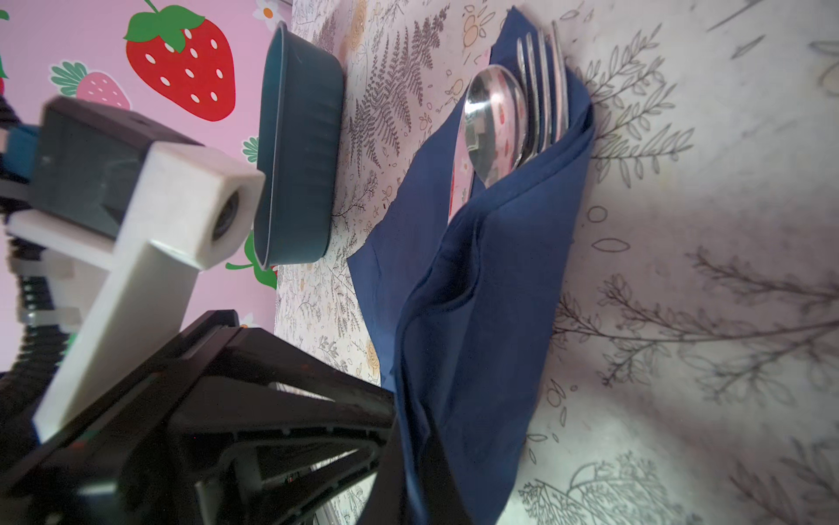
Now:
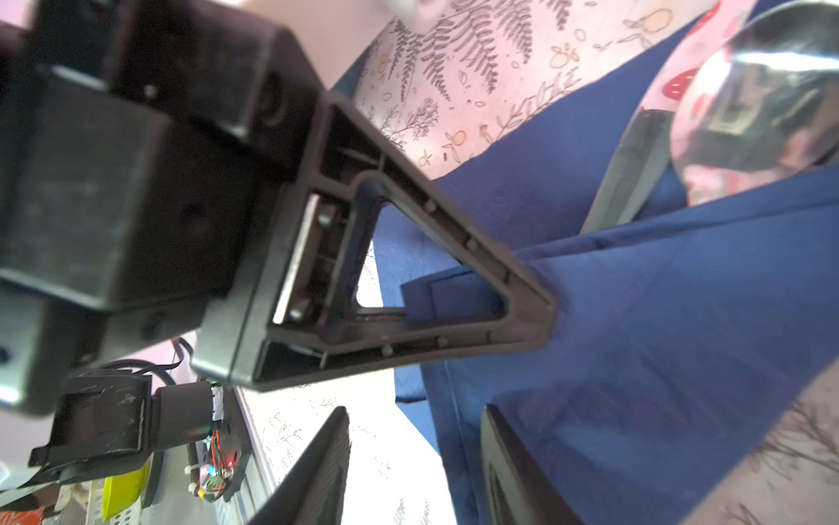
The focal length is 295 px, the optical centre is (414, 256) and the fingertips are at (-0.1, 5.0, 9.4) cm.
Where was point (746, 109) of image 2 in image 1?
[476, 135]
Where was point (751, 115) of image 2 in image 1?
[478, 138]
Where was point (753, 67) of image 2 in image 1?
[476, 108]
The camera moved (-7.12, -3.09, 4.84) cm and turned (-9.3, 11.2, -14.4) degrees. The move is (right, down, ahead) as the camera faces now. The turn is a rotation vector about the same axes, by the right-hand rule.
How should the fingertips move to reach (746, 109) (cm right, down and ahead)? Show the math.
Match in image 1: (476, 135)
Lens distortion: small
With the camera's turn undone = (476, 135) rotated by (9.3, -11.2, 14.4) degrees = (456, 94)
Shift in x = 456 - 746 = -290 px
Pixels from centre = 456 - 414 = 42 px
Depth = (focal length * move right - pixels from centre * move ahead) / shift = (295 * (-7.12) - 42 * 4.84) / (-290) = (-2100.4 - 203.28) / (-290) = -2303.68 / (-290) = 7.9 cm
Right of the camera ≈ 9.0 cm
Down from the camera ≈ -3.7 cm
Offset = (right, down, depth) - fingertips = (9.0, -3.7, 7.9) - (-0.1, 5.0, 9.4) = (9.1, -8.7, -1.5) cm
Would the fingertips close on that exact spot? no
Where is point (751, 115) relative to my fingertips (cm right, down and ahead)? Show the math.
Match in image 1: (478, 138)
Lens distortion: small
With the camera's turn undone = (478, 138) rotated by (9.3, -11.2, 14.4) degrees = (457, 98)
Shift in x = 457 - 751 = -294 px
Pixels from centre = 457 - 414 = 43 px
Depth = (focal length * move right - pixels from centre * move ahead) / shift = (295 * (-7.12) - 43 * 4.84) / (-294) = (-2100.4 - 208.12) / (-294) = -2308.52 / (-294) = 7.9 cm
Right of the camera ≈ 9.0 cm
Down from the camera ≈ -3.5 cm
Offset = (right, down, depth) - fingertips = (9.0, -3.5, 7.9) - (-0.1, 5.0, 9.4) = (9.1, -8.5, -1.5) cm
Would the fingertips close on that exact spot? no
